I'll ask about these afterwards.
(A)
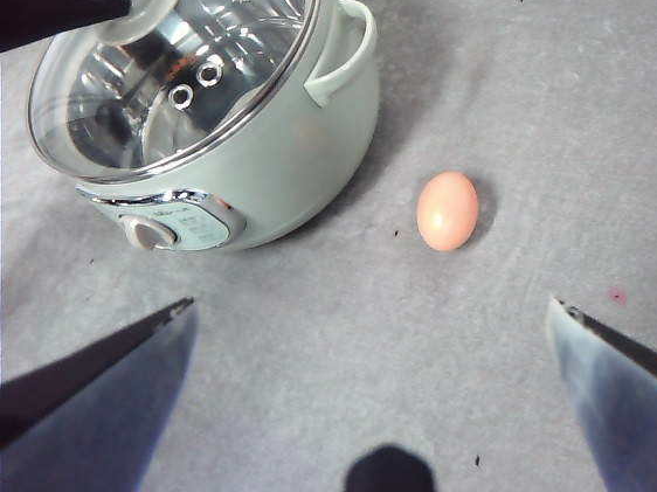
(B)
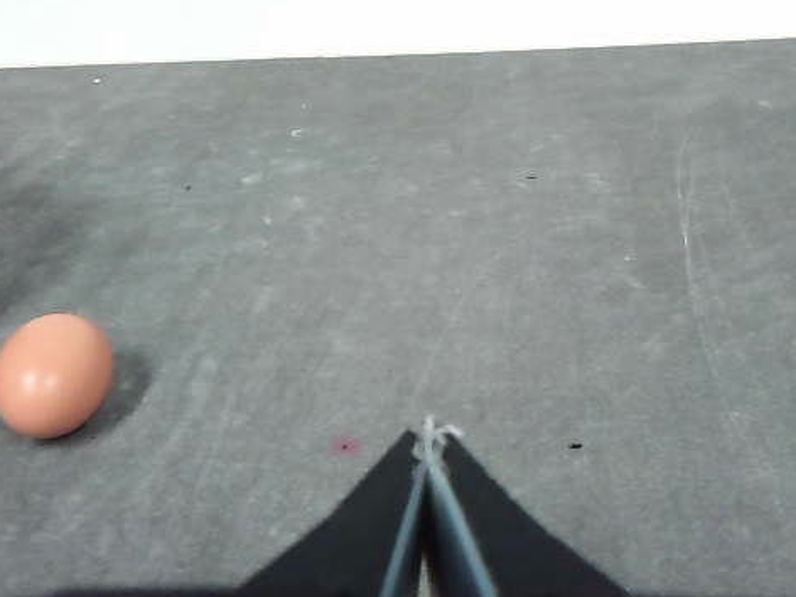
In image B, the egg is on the left.
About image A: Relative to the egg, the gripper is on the left.
